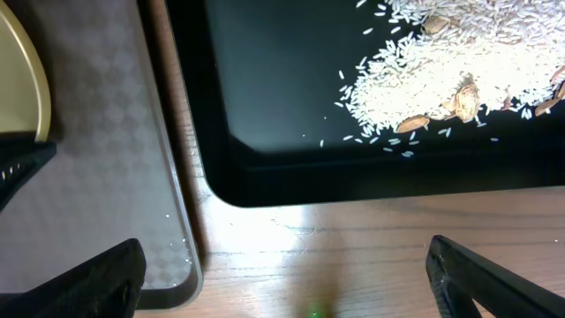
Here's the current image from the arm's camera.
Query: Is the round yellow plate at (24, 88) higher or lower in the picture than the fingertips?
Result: The round yellow plate at (24, 88) is higher in the picture.
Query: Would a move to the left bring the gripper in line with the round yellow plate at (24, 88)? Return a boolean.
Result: True
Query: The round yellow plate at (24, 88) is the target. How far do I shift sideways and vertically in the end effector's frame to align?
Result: Go 18.5 centimetres to the left and 3.1 centimetres up.
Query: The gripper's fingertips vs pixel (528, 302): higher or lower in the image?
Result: The gripper's fingertips are higher in the image.
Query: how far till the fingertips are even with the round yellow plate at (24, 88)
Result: About 13.4 centimetres along the axis.
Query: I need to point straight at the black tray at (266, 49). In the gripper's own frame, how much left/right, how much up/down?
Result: The alignment correction needed for the black tray at (266, 49) in the gripper's own frame is 1.0 centimetres to the left and 5.7 centimetres up.
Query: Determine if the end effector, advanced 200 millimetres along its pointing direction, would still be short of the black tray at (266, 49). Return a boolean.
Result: False
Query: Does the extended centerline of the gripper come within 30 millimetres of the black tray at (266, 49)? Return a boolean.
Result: False
